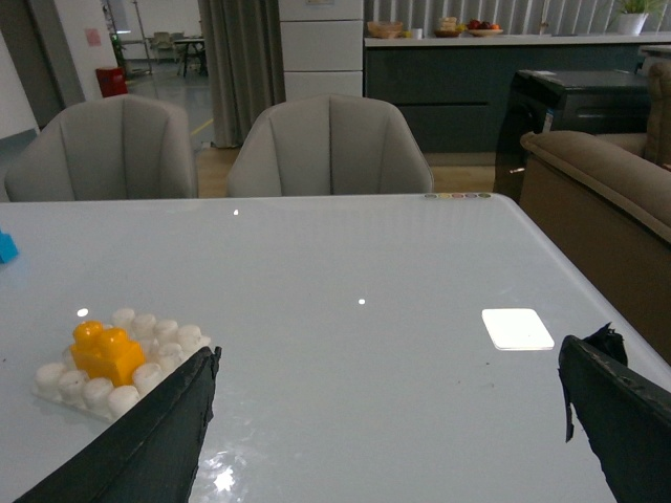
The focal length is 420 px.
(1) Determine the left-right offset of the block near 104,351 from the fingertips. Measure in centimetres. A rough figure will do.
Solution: Left 23 centimetres
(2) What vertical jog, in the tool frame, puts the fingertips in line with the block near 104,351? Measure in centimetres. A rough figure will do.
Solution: Down 21 centimetres
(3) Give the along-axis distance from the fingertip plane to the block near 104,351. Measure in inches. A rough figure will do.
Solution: Approx. 9 inches
